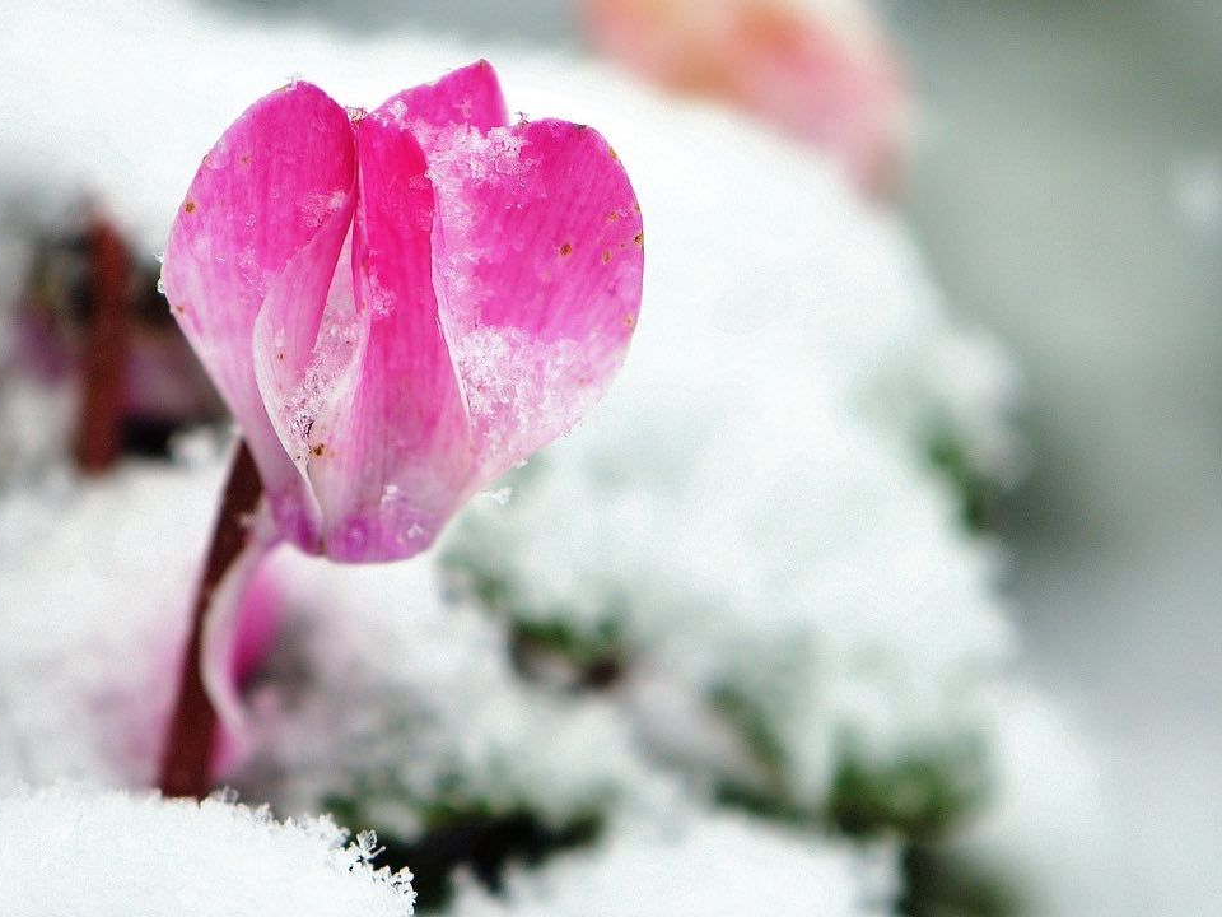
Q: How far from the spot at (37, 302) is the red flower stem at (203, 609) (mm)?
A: It's about 46 mm.
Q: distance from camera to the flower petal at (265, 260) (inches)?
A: About 3.1 in.
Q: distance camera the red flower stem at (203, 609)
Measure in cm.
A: Somewhere near 9.2 cm.
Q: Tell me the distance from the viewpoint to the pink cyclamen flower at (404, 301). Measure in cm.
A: Maybe 7.8 cm.
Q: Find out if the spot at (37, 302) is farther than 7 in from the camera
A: No.
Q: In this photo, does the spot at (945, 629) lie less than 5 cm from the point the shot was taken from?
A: No.
